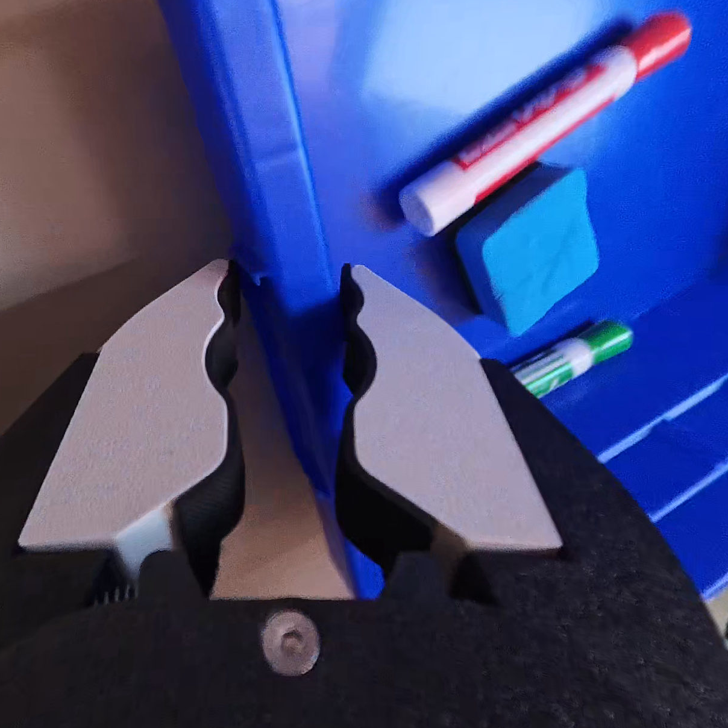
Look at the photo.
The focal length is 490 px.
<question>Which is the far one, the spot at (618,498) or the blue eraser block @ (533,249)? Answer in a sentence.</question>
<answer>As for the spot at (618,498) and the blue eraser block @ (533,249), the farther away is the blue eraser block @ (533,249).</answer>
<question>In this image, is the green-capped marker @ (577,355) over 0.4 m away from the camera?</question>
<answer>no</answer>
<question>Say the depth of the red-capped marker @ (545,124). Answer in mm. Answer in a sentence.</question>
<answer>In camera coordinates, the red-capped marker @ (545,124) has a depth of 166 mm.</answer>
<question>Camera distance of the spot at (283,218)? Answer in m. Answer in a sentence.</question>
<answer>Along the camera's viewing axis, the spot at (283,218) is 0.101 m out.</answer>
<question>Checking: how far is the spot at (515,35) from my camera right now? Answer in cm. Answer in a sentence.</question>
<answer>From where the picture was taken, the spot at (515,35) is about 15.9 cm away.</answer>
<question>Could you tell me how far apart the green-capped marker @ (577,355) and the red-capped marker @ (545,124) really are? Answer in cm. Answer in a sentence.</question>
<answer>From the green-capped marker @ (577,355) to the red-capped marker @ (545,124) it is 11.0 cm.</answer>
